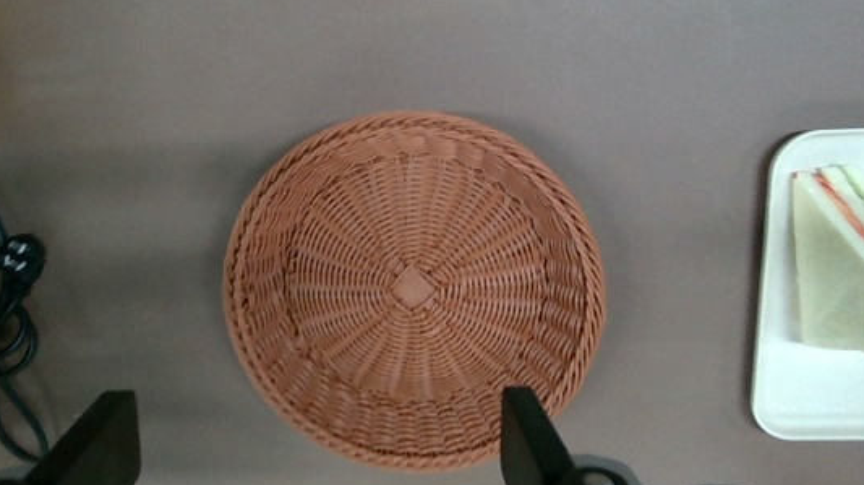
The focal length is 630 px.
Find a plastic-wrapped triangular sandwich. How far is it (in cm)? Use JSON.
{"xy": [853, 250], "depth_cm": 45.7}
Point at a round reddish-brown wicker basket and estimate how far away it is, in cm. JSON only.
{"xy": [414, 270], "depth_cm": 52.3}
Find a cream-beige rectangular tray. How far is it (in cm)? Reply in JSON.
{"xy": [809, 393], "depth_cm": 53.0}
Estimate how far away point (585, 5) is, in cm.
47.7
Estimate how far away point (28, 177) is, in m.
0.546
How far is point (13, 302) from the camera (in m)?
0.556
